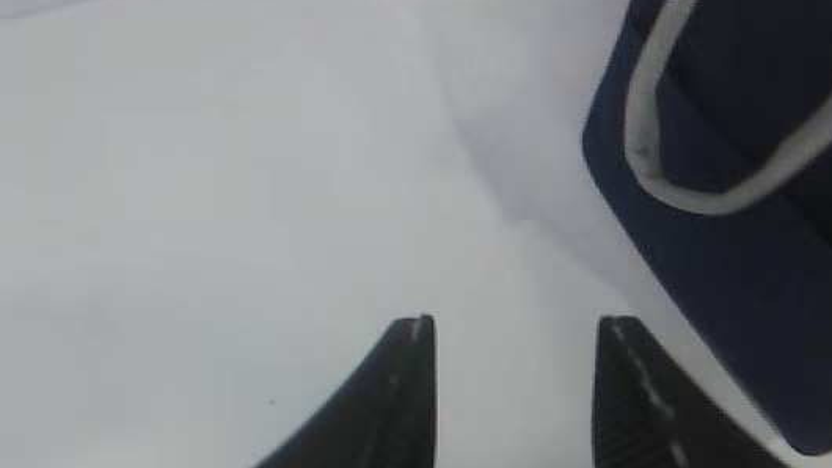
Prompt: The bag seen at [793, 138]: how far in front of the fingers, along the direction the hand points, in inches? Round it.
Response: Roughly 8 in ahead of the tips.

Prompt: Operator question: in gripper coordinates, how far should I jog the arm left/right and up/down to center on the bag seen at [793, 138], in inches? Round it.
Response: Go 4 in right and 1 in down.

